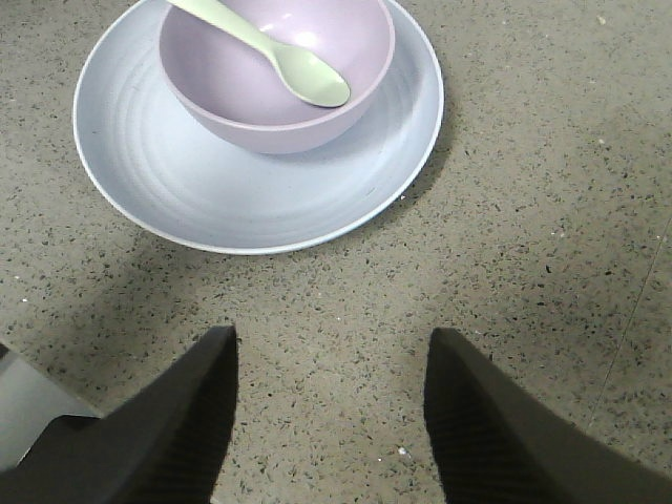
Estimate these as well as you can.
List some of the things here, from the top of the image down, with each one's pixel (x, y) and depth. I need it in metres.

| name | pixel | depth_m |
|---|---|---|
| light green spoon | [311, 79] | 0.336 |
| pink bowl | [227, 85] | 0.331 |
| light blue plate | [175, 180] | 0.304 |

